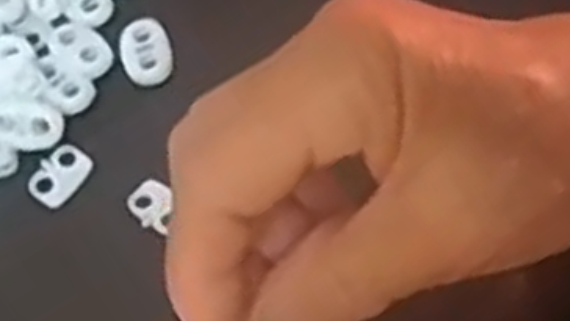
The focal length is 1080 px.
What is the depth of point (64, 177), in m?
0.325
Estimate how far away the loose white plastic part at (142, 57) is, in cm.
34.2
